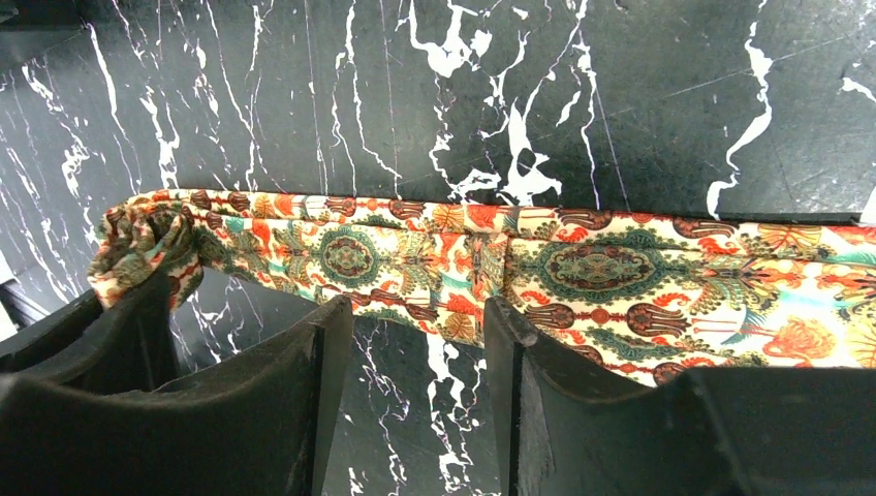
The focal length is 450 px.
> Side offset from my fingertips to the patterned cloth at <667, 293> in cm?
8.1 centimeters right
